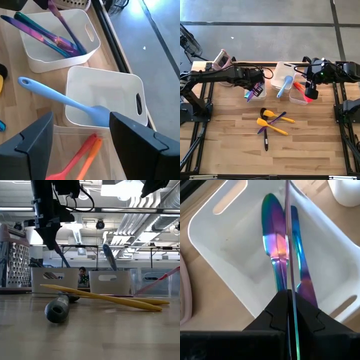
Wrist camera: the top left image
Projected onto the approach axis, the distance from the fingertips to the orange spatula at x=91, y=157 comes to 187 mm.
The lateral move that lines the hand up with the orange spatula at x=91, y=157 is 39 mm to the right.
